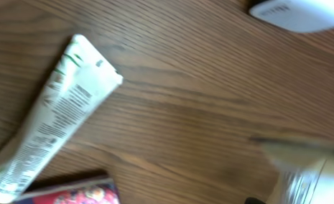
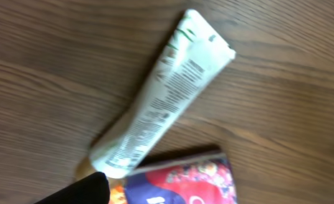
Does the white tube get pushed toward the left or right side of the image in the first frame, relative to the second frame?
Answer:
Left
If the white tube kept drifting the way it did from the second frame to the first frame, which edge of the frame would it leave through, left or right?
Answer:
Left
